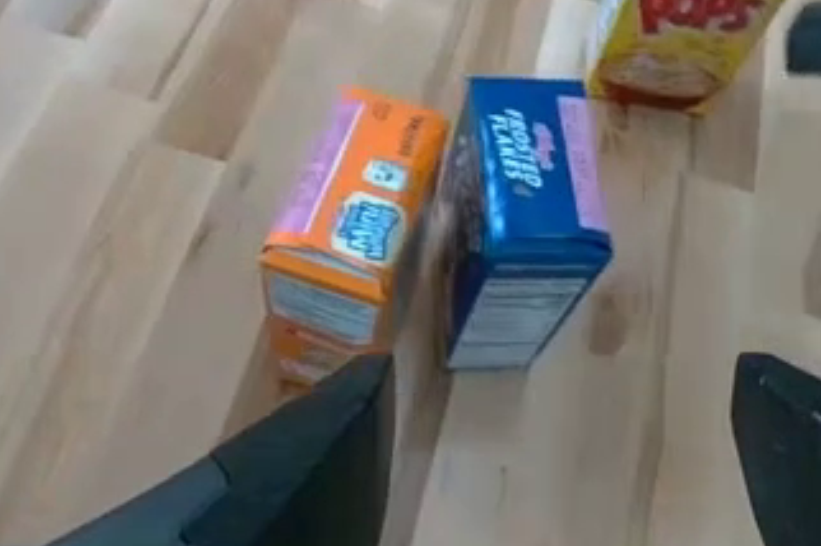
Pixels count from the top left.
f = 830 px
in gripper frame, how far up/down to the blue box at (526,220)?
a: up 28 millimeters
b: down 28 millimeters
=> b
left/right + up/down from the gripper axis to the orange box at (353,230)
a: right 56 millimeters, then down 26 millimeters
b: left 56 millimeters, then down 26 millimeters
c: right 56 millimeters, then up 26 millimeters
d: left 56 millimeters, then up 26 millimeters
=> b
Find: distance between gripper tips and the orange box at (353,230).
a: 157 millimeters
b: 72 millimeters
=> a
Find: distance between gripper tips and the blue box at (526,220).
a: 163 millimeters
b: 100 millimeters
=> a
